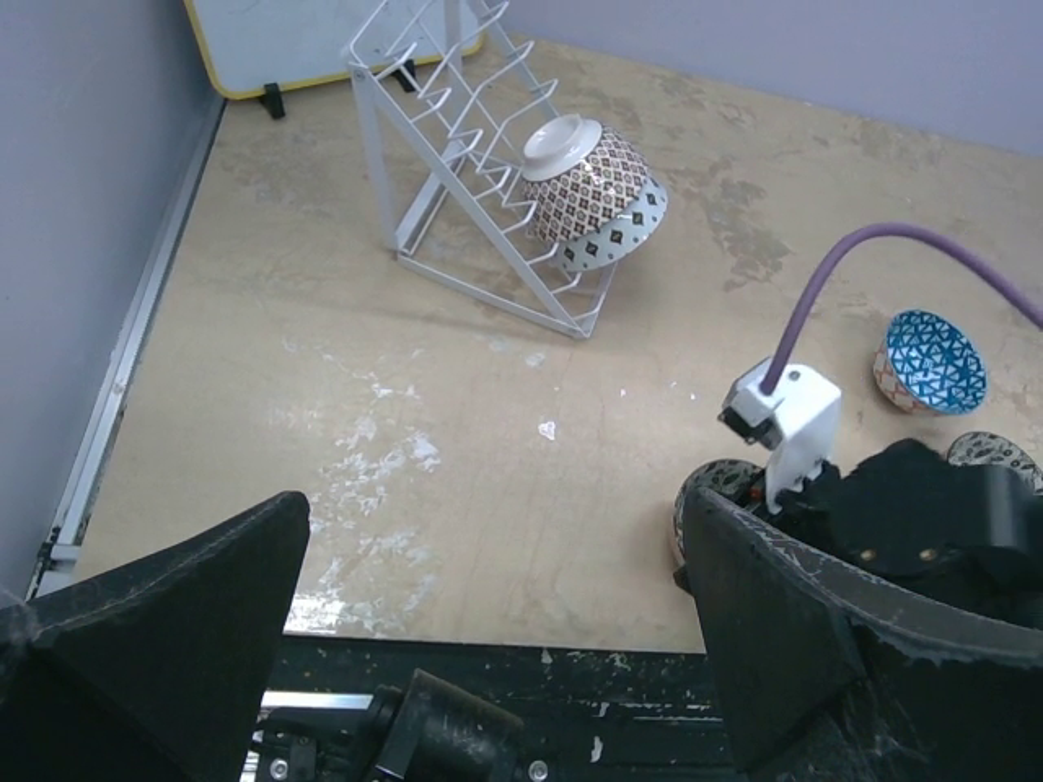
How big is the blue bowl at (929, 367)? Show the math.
Real size ≈ 11.7 cm
Opposite edges: (882, 345), (985, 393)
Apparent size = sqrt((985 - 882)^2 + (393 - 345)^2) = 114 px
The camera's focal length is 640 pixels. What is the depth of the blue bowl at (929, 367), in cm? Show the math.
Depth = focal length * real size / apparent size = 640 * 11.7 / 114 = 65.7 cm
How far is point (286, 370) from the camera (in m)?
0.528
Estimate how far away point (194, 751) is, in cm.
10.0
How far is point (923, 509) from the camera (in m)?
0.253
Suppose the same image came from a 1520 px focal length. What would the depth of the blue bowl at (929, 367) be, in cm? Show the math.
Depth = focal length * real size / apparent size = 1520 * 11.7 / 114 = 156.0 cm
